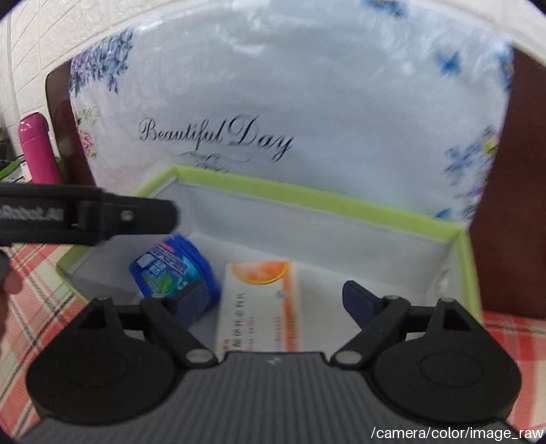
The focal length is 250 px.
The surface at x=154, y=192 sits 223 mm from the camera.
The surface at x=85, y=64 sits 204 mm from the camera.
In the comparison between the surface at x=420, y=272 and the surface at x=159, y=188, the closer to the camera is the surface at x=420, y=272.
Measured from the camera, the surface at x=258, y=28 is 140 mm away.
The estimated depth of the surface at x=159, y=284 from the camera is 169 mm.
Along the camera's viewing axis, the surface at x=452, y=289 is 145 mm out.
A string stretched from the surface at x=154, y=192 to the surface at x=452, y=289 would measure 266 mm.
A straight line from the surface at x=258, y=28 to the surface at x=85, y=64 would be 242 mm long.
